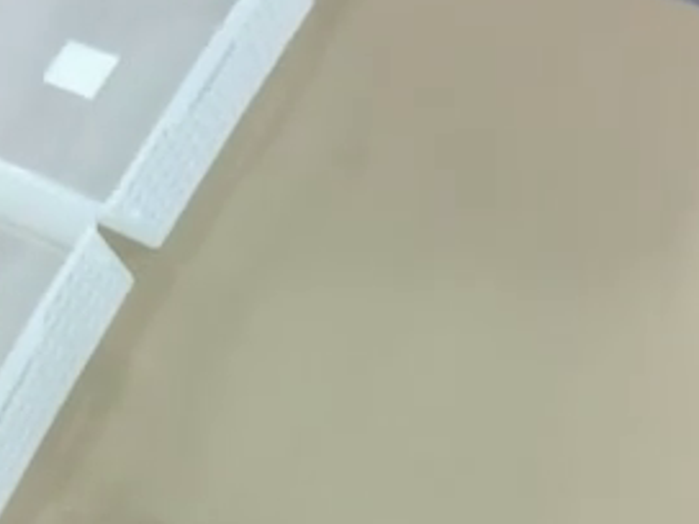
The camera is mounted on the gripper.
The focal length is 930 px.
distance from camera to the surface at column 155, row 50, in cm?
60.1
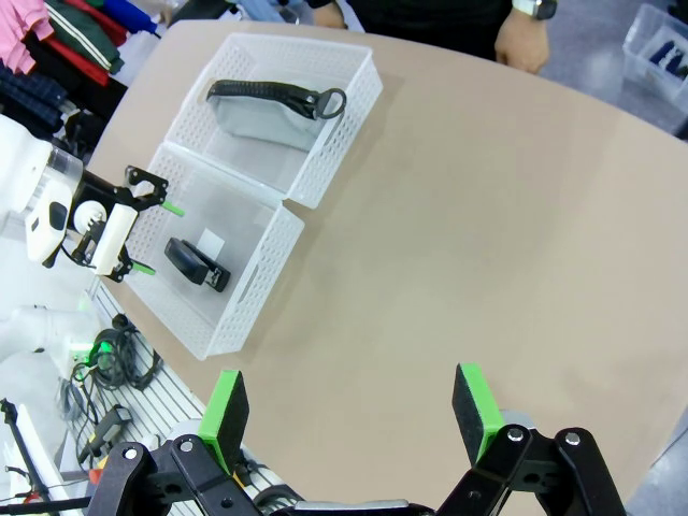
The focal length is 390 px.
distance from camera to the surface at column 655, row 87, in cm?
104.5
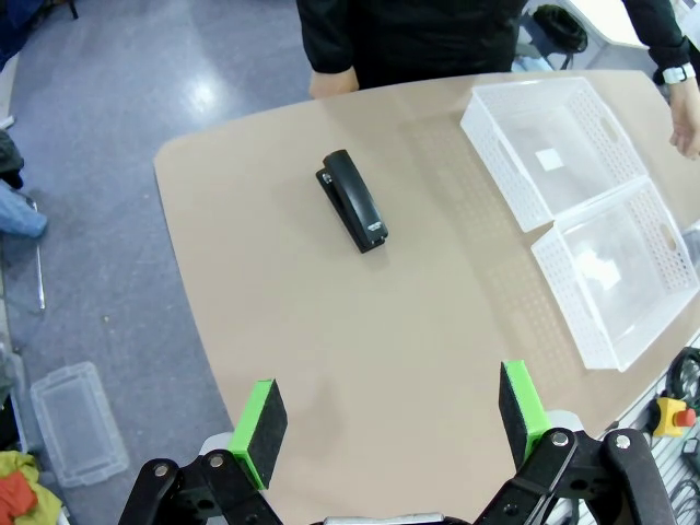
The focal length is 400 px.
distance from camera to the red button box located at column 678, row 417, in cm?
55.6
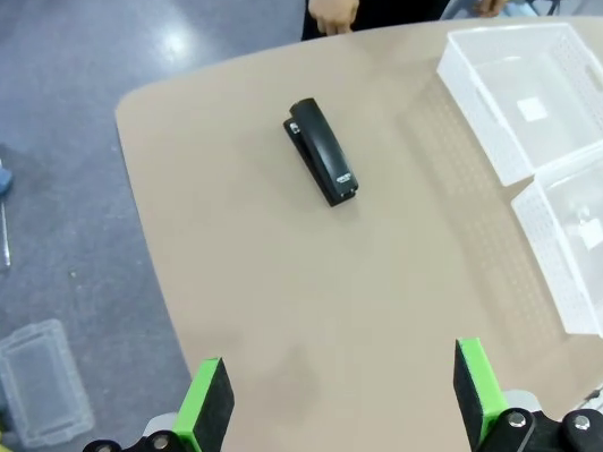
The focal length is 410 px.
distance from camera to the stapler located at column 323, row 152, in cm?
43.0
